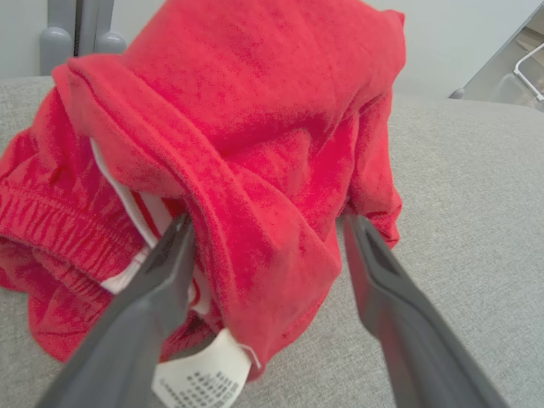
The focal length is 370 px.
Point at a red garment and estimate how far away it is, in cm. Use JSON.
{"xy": [233, 115], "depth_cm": 10.8}
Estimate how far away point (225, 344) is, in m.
0.120
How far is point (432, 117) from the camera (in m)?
0.486
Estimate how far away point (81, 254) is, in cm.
12.5
